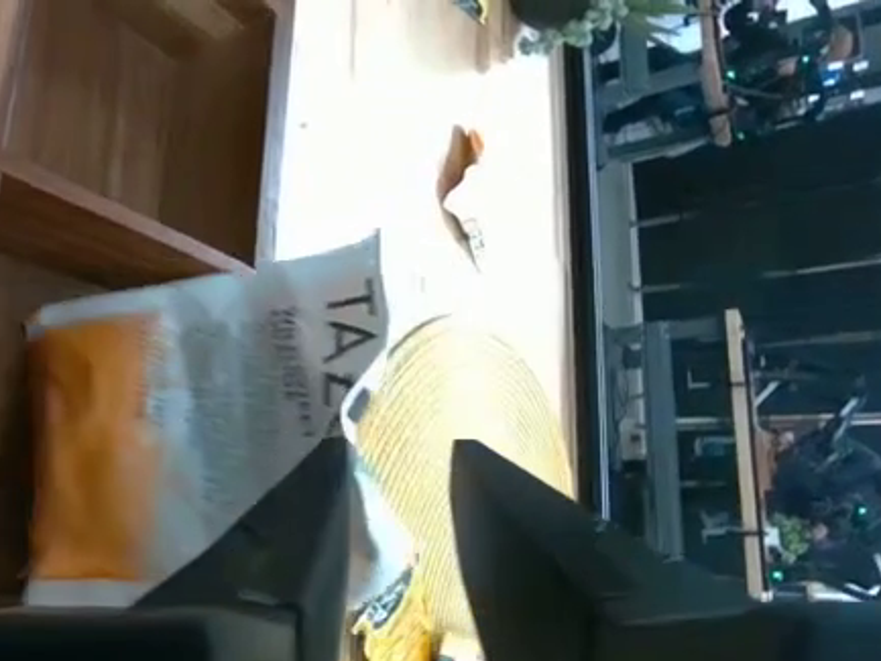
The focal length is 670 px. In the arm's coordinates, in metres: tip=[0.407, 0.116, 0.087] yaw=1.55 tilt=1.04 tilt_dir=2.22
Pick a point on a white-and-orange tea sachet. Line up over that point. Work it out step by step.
White-and-orange tea sachet: pixel (182, 440)
Going straight down, the gripper lands at: (73, 480)
Gap right in the image: about -0.012 m (measured parallel to the ground, though from here the point appears right of the landing spot)
Gap up in the image: about 0.007 m
Image right, in the arm's axes = (cos(yaw), sin(yaw)) = (cos(1.55), sin(1.55)) = (0.021, 1.000)
Image up, in the arm's axes = (-sin(yaw), cos(yaw)) = (-1.000, 0.021)
Move = gap right * image right + gap up * image up = -0.012 * (0.021, 1.000) + 0.007 * (-1.000, 0.021) = (-0.007, -0.012) m
Target = tip + move = (0.407, 0.116) + (-0.007, -0.012) = (0.400, 0.104) m
Length of the move = sqrt((-0.007)^2 + (-0.012)^2) = 0.014 m
Lined up before moving (within 0.02 m)? 0.014 < 0.02, so yes
